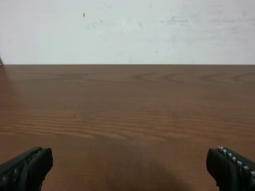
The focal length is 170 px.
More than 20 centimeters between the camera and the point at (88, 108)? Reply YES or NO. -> YES.
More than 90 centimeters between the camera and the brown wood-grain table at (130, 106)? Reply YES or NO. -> NO.
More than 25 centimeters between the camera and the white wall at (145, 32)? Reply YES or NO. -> YES.
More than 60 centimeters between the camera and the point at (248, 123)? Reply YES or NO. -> NO.
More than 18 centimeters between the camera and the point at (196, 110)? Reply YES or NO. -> YES.
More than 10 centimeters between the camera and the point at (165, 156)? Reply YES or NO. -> YES.
